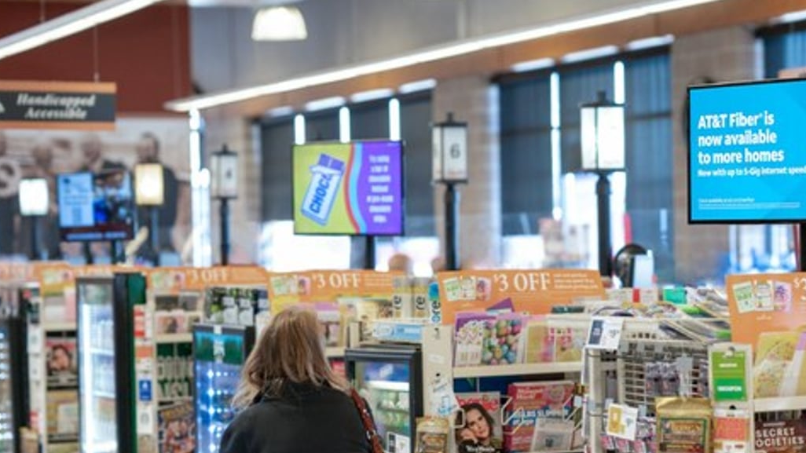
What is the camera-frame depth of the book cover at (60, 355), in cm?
1117.2
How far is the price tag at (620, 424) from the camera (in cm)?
577.7
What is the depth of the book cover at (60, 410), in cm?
1116.4
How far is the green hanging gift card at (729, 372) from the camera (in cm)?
535.9
